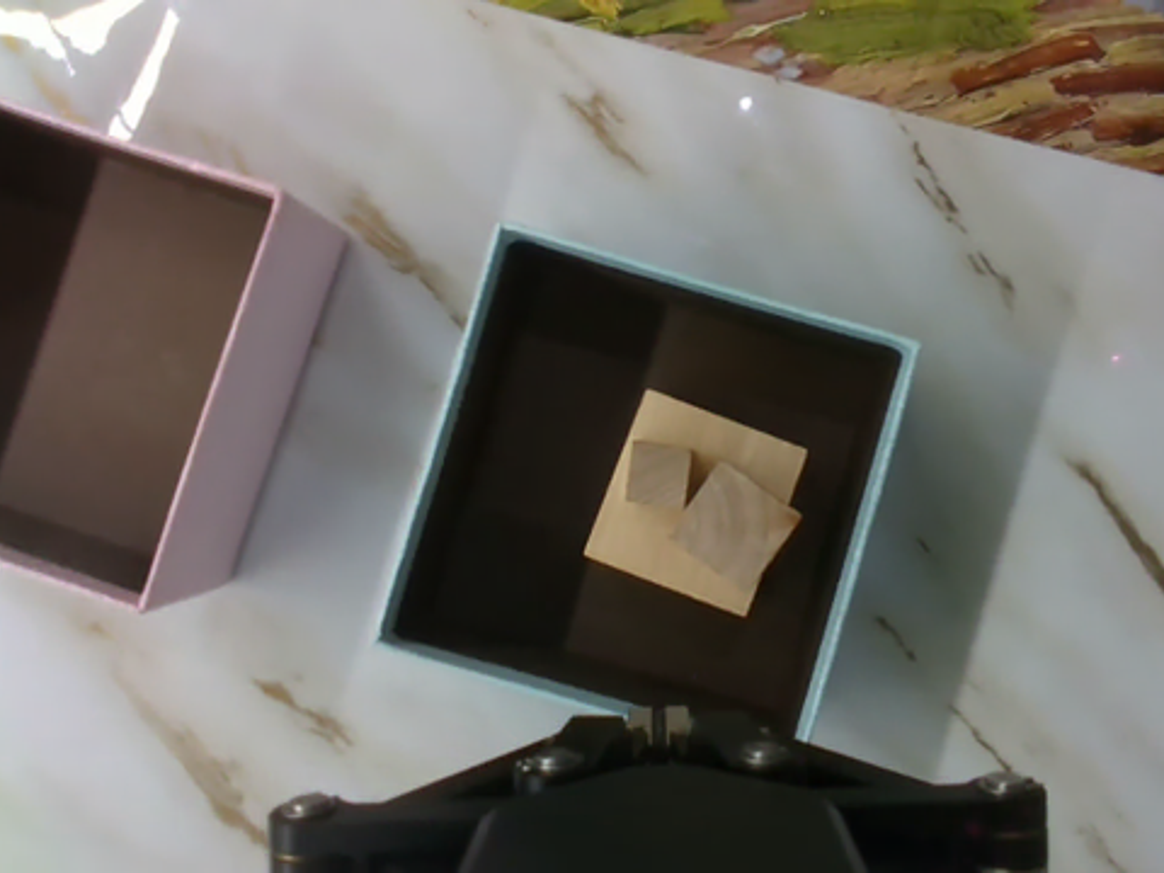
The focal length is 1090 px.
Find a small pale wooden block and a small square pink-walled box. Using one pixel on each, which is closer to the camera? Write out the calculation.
Small pale wooden block: pixel (658, 461), depth ≈ 35.0 cm
Small square pink-walled box: pixel (115, 275), depth ≈ 42.2 cm
Depths: 35.0 < 42.2
Answer: small pale wooden block
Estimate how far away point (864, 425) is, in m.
0.417
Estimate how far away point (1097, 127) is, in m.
0.427
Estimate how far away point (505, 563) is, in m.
0.420
